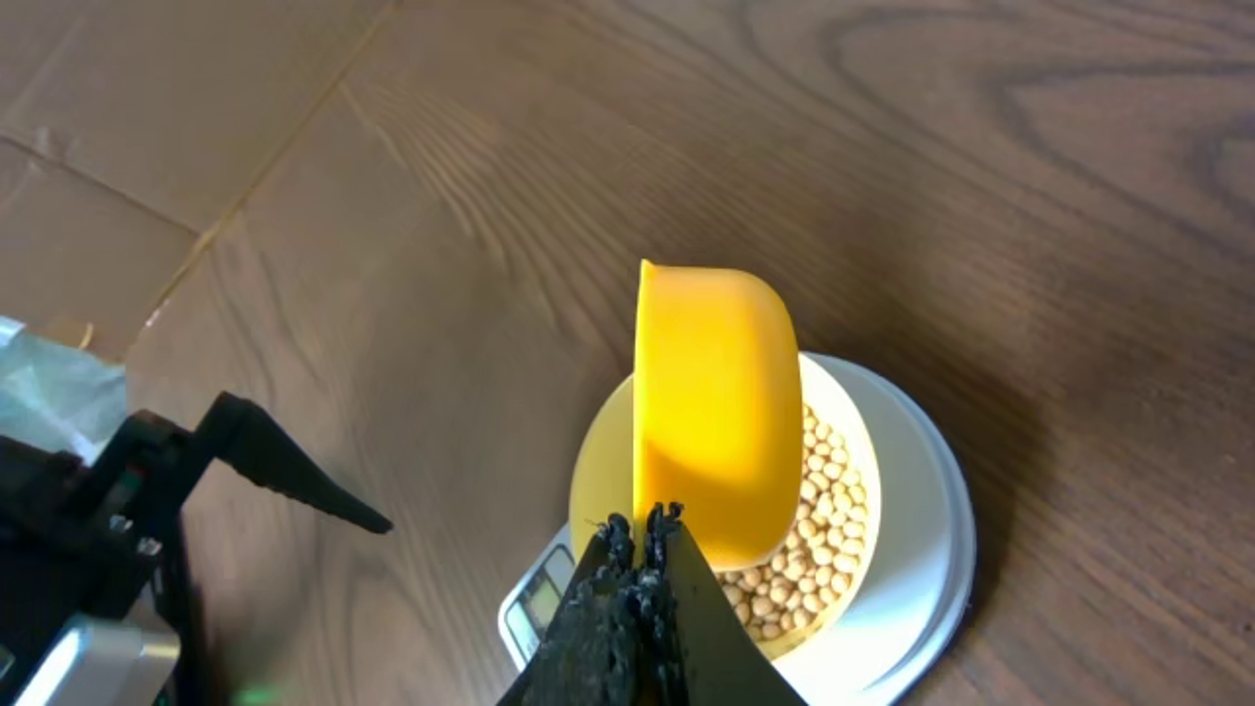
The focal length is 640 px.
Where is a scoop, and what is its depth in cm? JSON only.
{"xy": [716, 401], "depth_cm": 11.1}
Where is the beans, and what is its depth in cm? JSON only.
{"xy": [824, 528], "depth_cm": 23.9}
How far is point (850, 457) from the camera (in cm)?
22.0
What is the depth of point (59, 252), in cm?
75.1
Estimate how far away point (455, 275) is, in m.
0.502
